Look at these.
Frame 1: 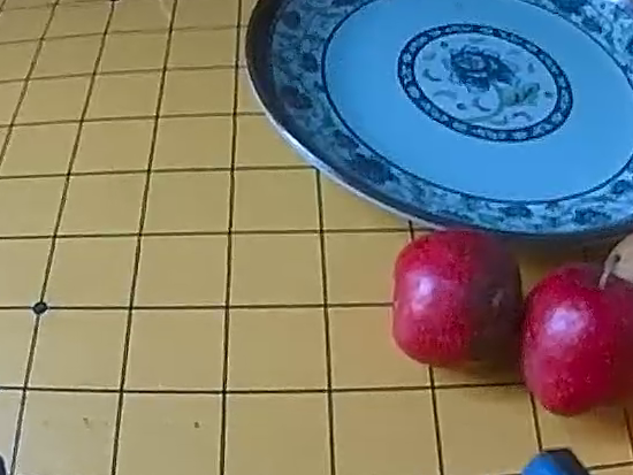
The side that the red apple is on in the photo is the right.
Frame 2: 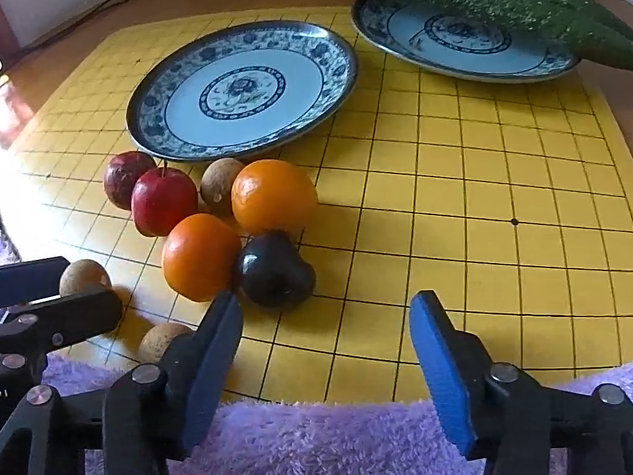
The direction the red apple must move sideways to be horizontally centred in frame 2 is right.
